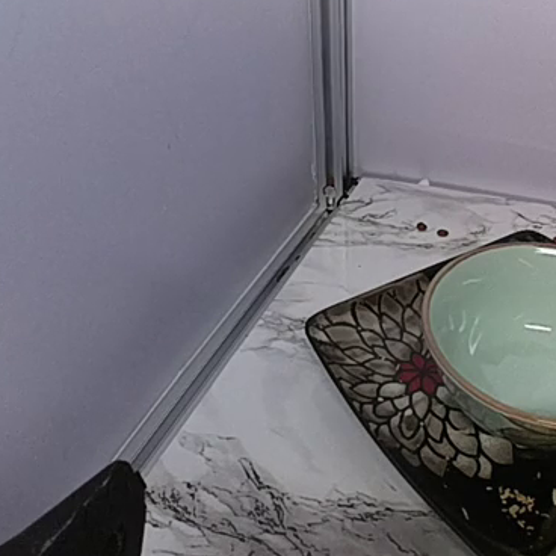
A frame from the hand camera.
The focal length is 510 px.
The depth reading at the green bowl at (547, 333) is 24.4 centimetres.
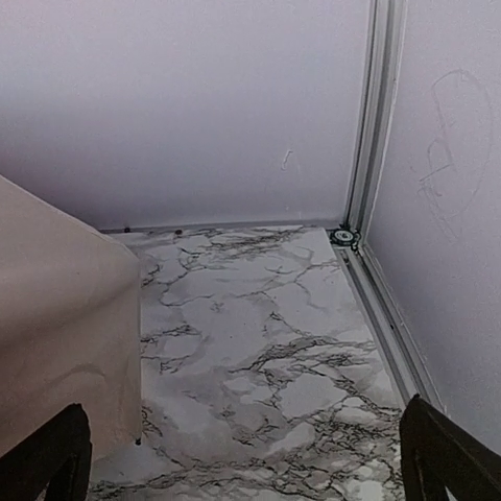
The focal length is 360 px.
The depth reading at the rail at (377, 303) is 38.3 centimetres.
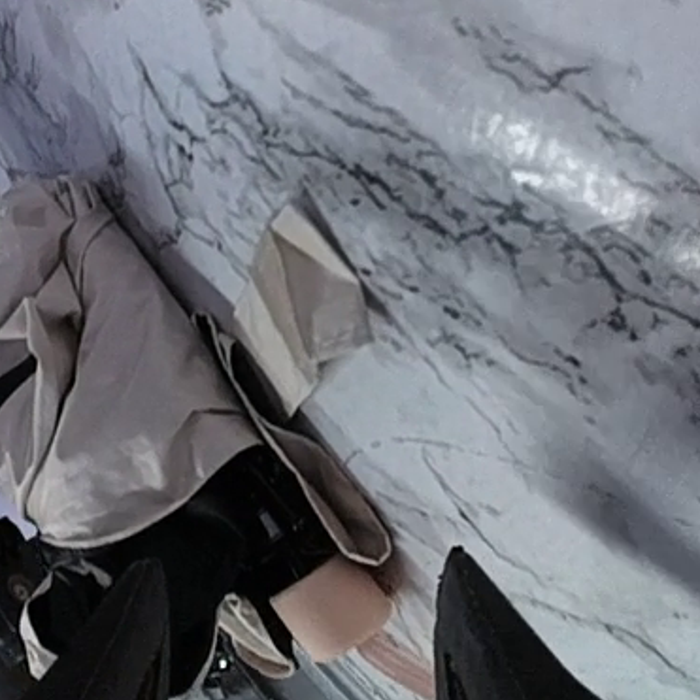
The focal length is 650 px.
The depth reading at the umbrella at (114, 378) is 17.4 centimetres.
